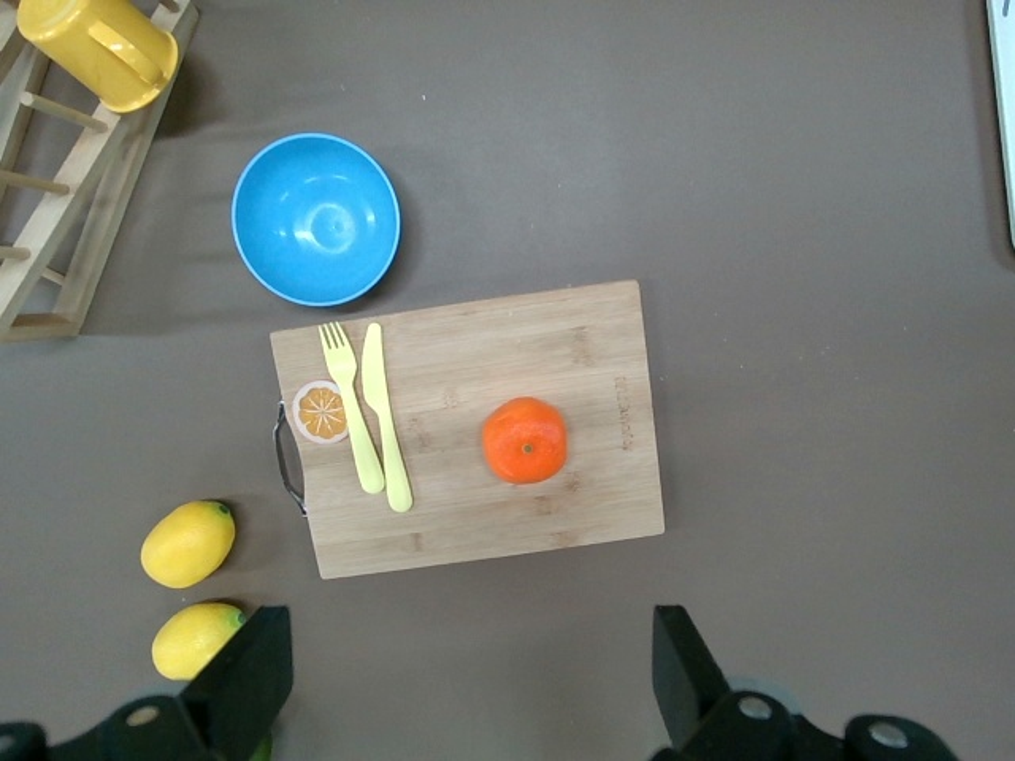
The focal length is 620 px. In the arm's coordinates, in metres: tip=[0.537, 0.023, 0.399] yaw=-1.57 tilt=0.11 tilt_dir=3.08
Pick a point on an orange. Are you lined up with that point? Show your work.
Orange: pixel (524, 441)
Where the gripper would land: (504, 373)
Error right in the image ≈ 0.016 m
Error up in the image ≈ -0.046 m
Image right, in the arm's axes = (cos(yaw), sin(yaw)) = (cos(-1.57), sin(-1.57)) = (0.001, -1.000)
Image up, in the arm's axes = (-sin(yaw), cos(yaw)) = (1.000, 0.001)
Move = error right * image right + error up * image up = 0.016 * (0.001, -1.000) + (-0.046) * (1.000, 0.001) = (-0.046, -0.016) m
Goal = tip + move = (0.537, 0.023) + (-0.046, -0.016) = (0.491, 0.007) m
Distance to move = sqrt((-0.046)^2 + (-0.016)^2) = 0.049 m
Lined up (within 0.02 m)? 0.049 >= 0.02, so no
